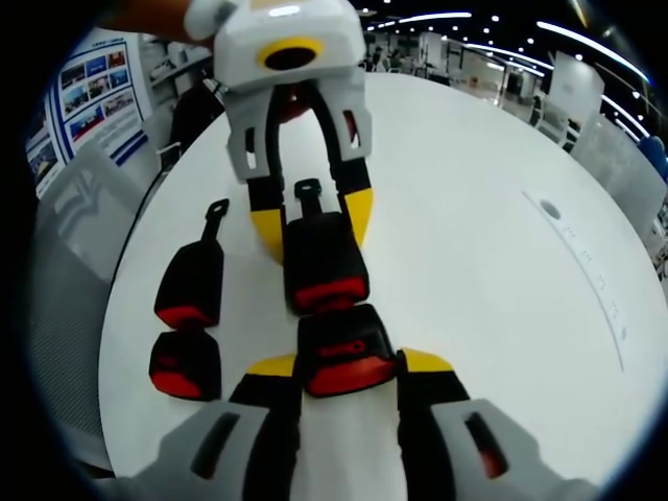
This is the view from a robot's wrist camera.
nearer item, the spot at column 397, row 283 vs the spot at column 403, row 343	The spot at column 403, row 343.
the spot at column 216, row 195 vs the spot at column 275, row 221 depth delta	10 cm.
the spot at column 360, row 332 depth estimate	11 cm.
